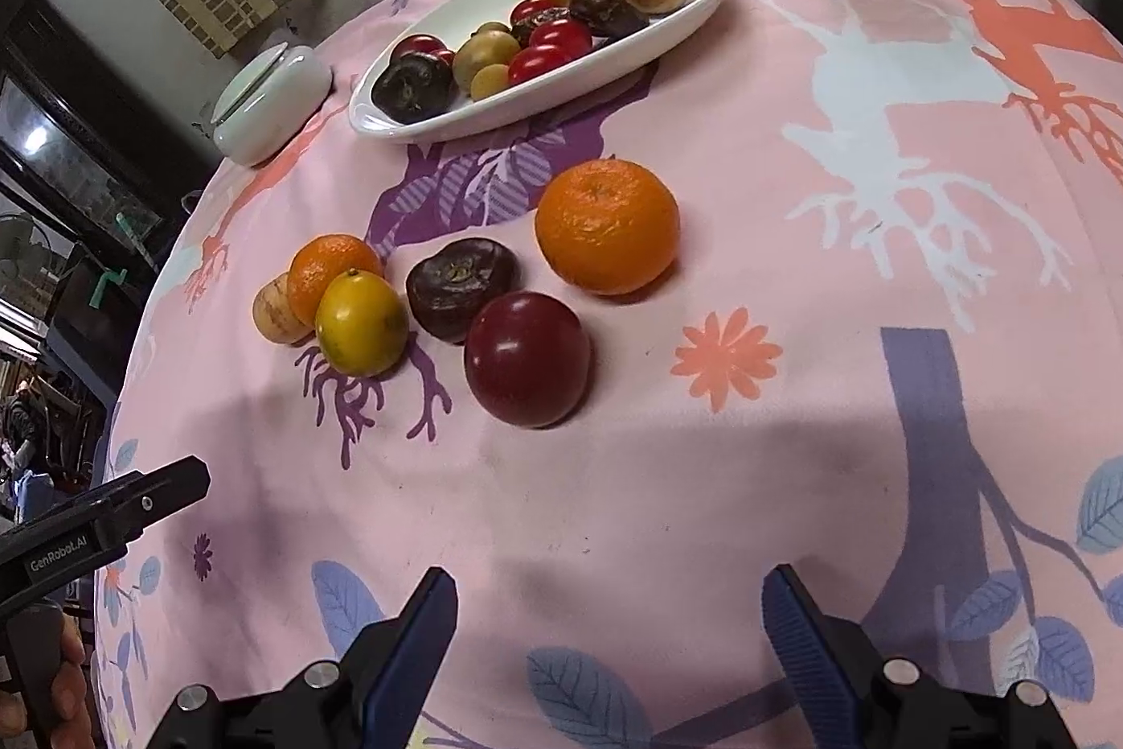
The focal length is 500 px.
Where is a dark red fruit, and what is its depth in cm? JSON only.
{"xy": [527, 356], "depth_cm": 13.5}
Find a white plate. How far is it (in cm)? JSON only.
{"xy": [594, 73], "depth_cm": 17.1}
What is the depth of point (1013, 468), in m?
0.109
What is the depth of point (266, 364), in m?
0.225
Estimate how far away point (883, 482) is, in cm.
12.2
